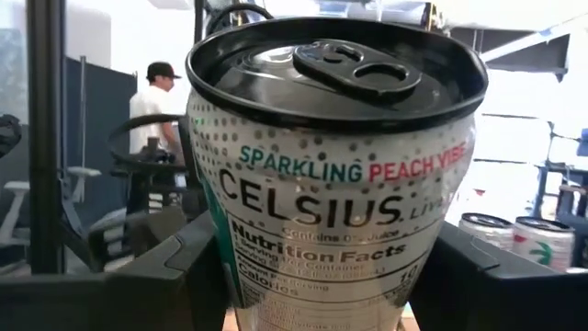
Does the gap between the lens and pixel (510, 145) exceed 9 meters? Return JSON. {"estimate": false}
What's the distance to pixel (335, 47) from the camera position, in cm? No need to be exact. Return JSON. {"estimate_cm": 8}
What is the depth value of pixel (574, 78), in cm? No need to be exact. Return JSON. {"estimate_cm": 361}
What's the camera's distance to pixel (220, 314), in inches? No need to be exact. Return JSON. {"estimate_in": 3}
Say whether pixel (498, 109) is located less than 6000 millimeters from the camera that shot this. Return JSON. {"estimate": true}
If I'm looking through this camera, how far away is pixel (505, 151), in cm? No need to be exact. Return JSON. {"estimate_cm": 393}
